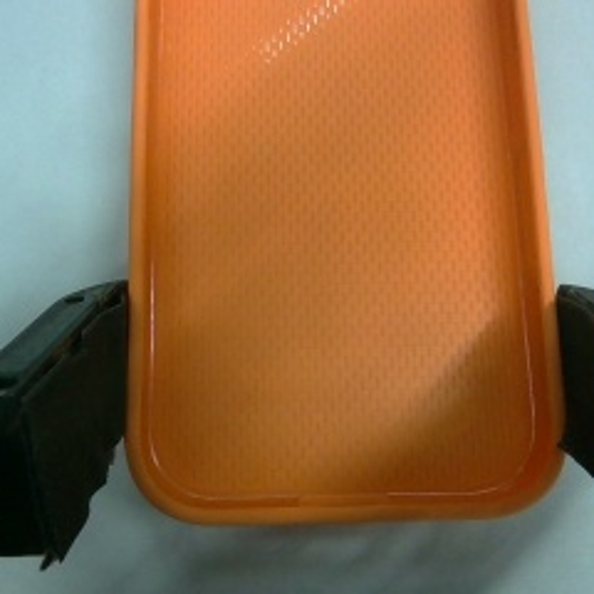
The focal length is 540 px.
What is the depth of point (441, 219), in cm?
9.1
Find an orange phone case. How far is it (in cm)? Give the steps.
Position in the image: (345, 397)
Opposite edges: (132, 261), (548, 261)
Span in pixels = 548 - 132 = 416 px
True span ≈ 6.7 cm
Distance = focal length * true span / span in pixels = 540 * 6.7 / 416 = 8.7 cm
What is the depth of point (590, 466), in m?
0.079
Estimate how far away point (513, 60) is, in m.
0.093
